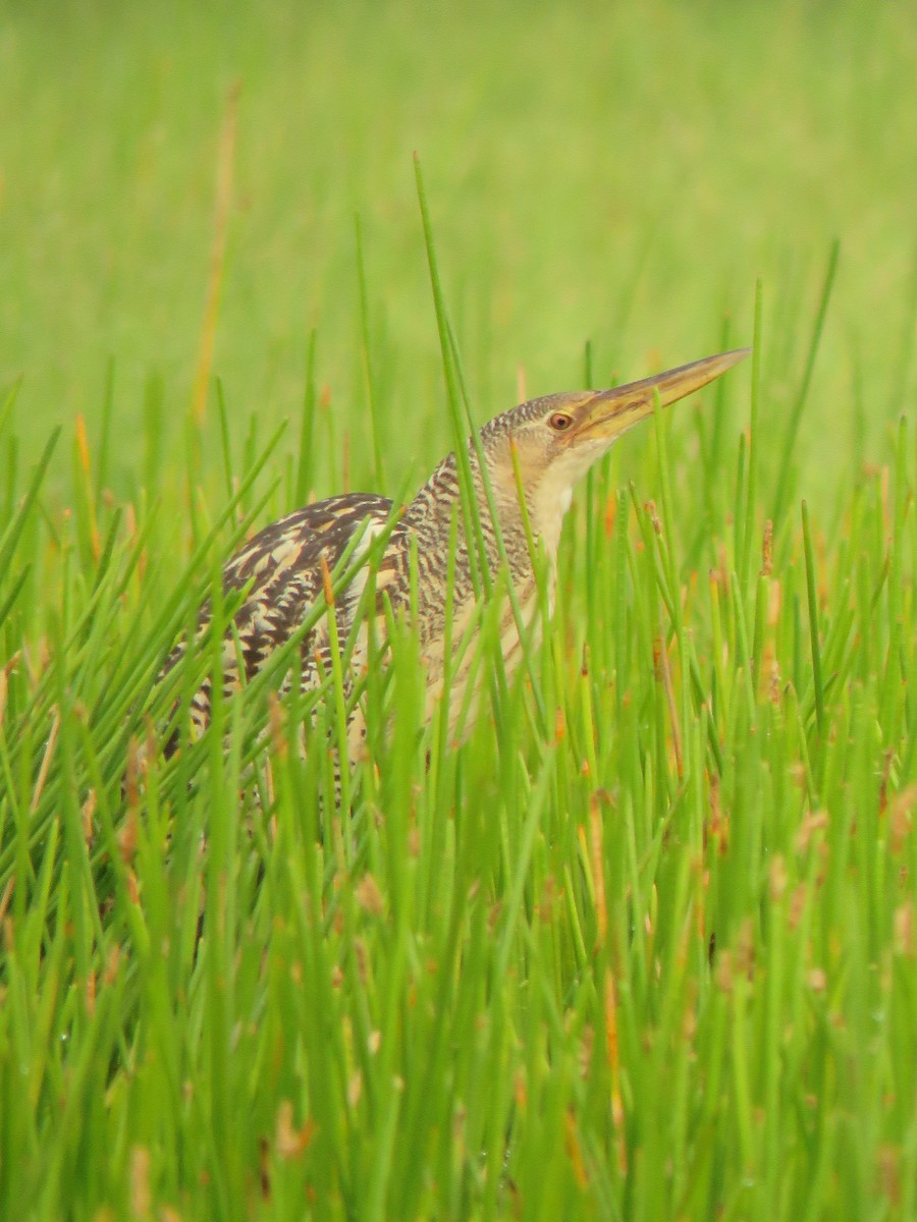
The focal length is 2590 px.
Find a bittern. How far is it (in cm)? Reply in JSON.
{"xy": [428, 531], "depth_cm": 137.6}
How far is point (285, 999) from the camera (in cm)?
93.3
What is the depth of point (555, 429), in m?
1.353
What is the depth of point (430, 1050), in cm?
92.2
